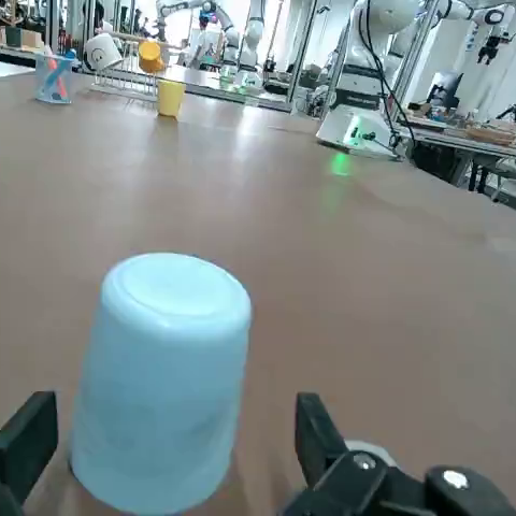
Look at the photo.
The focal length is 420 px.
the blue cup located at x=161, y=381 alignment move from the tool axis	left 0.005m and up 0.013m
